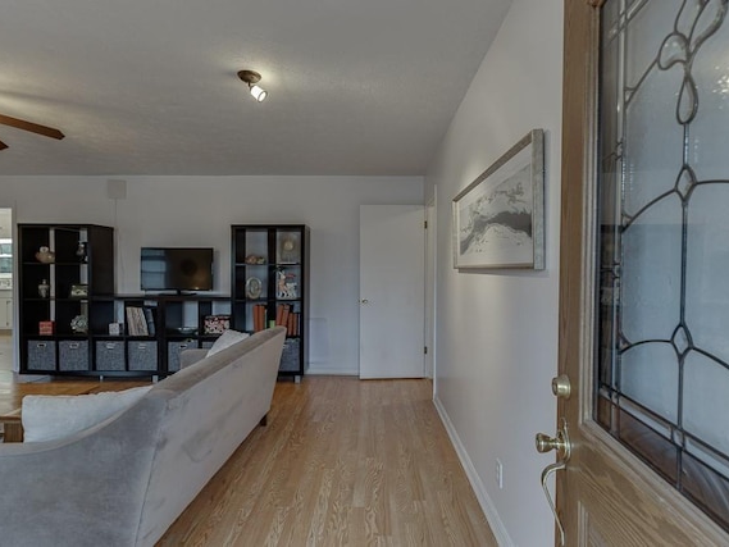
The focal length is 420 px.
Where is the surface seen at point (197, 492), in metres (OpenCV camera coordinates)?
(-0.84, 1.10, 2.12)

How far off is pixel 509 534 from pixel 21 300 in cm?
538

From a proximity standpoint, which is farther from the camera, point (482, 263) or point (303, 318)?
point (303, 318)

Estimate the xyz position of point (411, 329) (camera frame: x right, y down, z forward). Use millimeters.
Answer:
(544, 647, 4823)

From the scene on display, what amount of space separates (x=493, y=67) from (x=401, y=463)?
2378mm

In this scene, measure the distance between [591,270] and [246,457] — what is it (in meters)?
2.65

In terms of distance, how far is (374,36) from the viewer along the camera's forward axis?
6.77 feet

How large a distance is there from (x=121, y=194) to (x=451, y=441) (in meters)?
4.61

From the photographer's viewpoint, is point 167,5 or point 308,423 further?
point 308,423

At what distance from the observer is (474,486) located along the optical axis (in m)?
2.38

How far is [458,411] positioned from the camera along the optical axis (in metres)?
2.90

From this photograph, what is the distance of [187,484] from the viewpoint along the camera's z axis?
1.95 m

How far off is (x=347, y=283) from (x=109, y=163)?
2.89m

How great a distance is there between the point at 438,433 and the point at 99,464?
2.38 meters

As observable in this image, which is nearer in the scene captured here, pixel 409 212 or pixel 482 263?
pixel 482 263

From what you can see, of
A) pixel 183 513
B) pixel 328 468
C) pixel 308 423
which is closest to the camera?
pixel 183 513

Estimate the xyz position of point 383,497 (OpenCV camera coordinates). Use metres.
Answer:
(0.11, 1.24, 2.33)

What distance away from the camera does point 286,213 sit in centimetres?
506

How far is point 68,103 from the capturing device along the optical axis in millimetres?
2874

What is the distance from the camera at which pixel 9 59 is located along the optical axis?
7.48 feet

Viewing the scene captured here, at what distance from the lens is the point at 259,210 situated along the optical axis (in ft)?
16.6

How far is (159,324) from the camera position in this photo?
469cm

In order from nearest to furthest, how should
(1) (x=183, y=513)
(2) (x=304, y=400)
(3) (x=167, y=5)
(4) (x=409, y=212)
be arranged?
(3) (x=167, y=5), (1) (x=183, y=513), (2) (x=304, y=400), (4) (x=409, y=212)
